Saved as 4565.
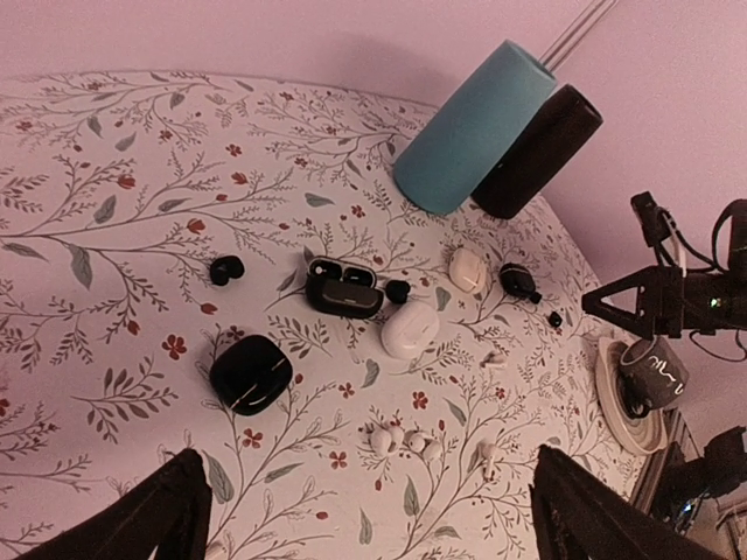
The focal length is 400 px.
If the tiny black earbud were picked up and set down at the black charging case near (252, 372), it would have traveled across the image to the left.
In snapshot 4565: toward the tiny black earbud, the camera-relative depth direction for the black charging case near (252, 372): farther
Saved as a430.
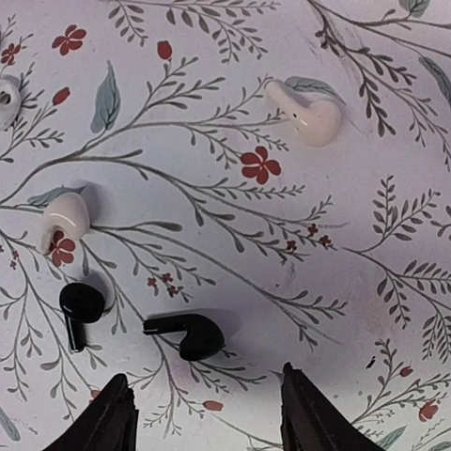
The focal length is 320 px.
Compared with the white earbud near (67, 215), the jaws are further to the right in the image.
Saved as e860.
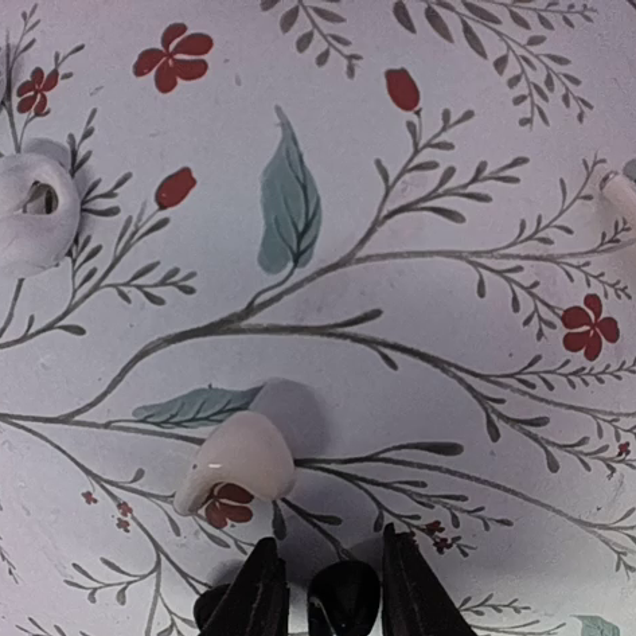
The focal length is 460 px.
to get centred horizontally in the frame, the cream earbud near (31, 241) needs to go right.
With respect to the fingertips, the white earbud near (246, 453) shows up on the left side of the frame.
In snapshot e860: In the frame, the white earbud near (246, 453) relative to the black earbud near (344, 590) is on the left.
